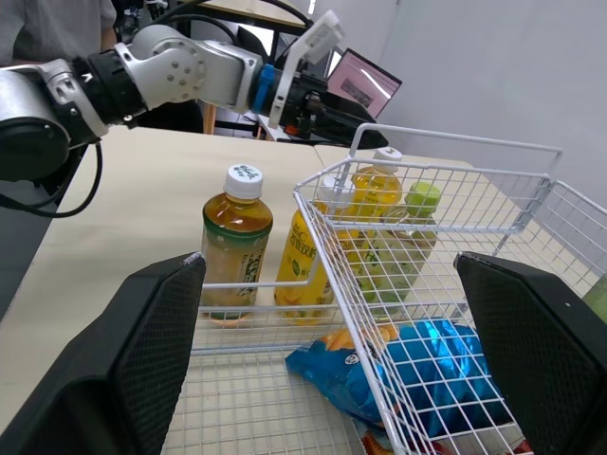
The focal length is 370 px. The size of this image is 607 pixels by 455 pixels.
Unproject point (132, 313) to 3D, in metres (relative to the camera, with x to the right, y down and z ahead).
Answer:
(-0.030, 0.015, 0.065)

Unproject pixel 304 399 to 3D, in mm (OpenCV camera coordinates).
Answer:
(-1, 142, 306)

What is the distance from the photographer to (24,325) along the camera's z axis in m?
0.311

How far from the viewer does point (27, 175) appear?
276 millimetres

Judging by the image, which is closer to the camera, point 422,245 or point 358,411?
point 358,411

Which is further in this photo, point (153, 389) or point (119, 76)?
point (119, 76)

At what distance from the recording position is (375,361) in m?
0.152

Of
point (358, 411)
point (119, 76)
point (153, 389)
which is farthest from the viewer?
point (119, 76)

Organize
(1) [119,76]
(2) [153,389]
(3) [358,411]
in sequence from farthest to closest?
(1) [119,76], (3) [358,411], (2) [153,389]

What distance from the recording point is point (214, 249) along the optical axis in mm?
310

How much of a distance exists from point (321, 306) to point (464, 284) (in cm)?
23.0

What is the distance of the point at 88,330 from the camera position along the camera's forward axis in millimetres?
62

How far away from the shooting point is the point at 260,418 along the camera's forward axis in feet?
0.939

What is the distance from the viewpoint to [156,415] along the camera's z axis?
0.228 ft

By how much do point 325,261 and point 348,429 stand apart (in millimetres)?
173

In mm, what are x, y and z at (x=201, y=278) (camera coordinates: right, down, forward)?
(-27, 13, 97)

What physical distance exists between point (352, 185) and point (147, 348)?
0.256 metres

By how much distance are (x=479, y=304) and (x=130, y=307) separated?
0.078 m

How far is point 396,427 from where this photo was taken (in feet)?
0.416

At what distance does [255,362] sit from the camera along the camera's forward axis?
0.328 m

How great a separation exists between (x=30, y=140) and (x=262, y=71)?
0.626ft

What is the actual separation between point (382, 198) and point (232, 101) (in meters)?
0.168

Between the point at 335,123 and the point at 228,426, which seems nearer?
the point at 228,426
